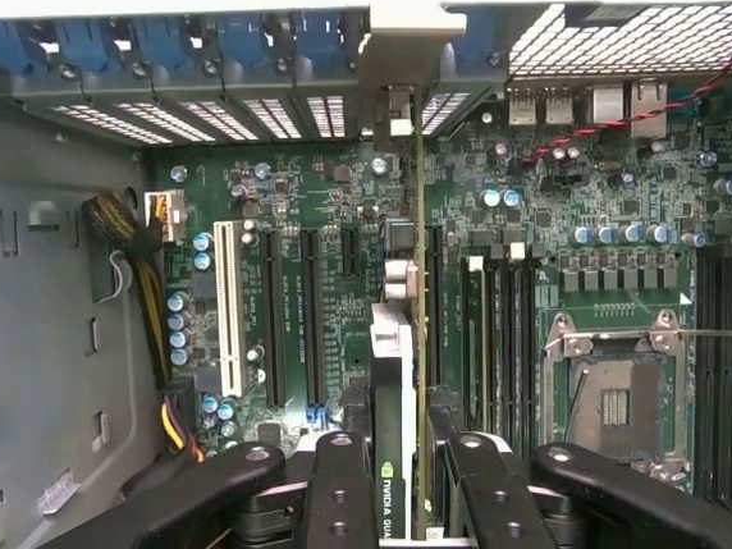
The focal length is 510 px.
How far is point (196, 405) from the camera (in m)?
0.256
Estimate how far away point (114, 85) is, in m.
0.143
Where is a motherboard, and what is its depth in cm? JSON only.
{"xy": [344, 191], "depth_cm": 25.4}
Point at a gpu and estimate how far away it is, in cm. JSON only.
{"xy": [403, 358], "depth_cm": 13.0}
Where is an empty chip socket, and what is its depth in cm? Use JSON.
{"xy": [612, 397], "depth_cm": 26.4}
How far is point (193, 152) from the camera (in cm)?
25.1
